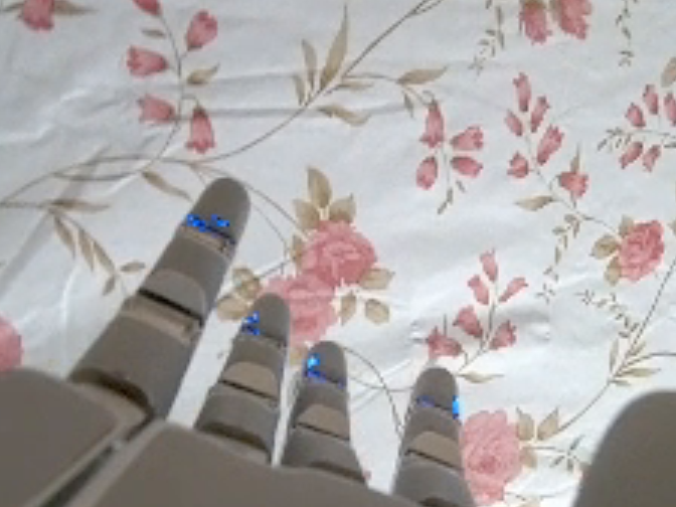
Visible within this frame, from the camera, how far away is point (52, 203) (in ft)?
1.393

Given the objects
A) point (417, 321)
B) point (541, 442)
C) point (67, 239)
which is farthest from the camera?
point (541, 442)

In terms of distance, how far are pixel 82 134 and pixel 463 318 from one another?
292 millimetres

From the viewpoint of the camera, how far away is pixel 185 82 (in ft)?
1.418

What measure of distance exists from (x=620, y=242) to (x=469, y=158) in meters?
0.158

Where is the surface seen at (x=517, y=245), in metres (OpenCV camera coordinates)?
(0.142, -0.004, 0.521)

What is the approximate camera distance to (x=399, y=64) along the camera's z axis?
46.8 cm

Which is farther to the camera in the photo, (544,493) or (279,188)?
(544,493)

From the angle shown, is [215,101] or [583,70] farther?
[583,70]

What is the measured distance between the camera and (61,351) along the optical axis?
44.1 cm

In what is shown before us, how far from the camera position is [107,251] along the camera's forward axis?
0.438 metres

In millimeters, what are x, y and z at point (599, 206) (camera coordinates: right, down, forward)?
(212, -34, 536)

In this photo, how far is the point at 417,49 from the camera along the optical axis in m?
0.470

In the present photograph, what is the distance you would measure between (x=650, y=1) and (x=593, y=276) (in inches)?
7.77

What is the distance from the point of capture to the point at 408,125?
478 millimetres

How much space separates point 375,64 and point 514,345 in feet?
0.760

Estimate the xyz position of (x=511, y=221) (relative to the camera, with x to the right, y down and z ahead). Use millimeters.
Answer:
(135, -21, 516)

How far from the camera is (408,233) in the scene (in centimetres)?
49.4

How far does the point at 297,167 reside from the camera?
0.461m

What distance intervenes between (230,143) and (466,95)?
170mm

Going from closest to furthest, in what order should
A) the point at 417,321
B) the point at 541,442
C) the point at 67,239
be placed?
the point at 67,239 < the point at 417,321 < the point at 541,442

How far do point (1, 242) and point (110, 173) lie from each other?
0.246 ft
